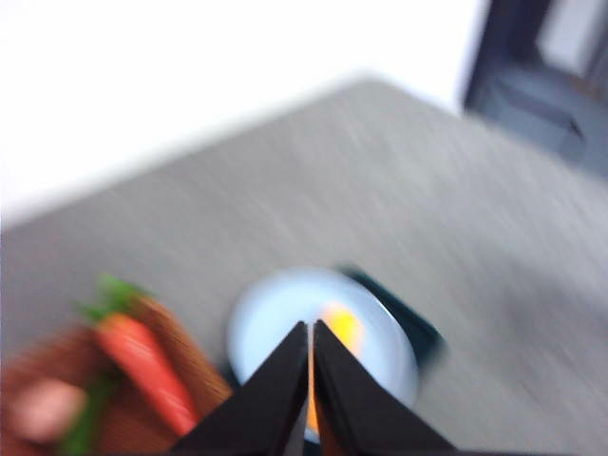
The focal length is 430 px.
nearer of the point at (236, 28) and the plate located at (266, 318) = plate located at (266, 318)
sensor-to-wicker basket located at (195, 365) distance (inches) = 17
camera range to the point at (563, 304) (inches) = 24
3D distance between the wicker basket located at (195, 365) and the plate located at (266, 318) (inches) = 5
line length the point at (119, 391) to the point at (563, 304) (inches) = 23
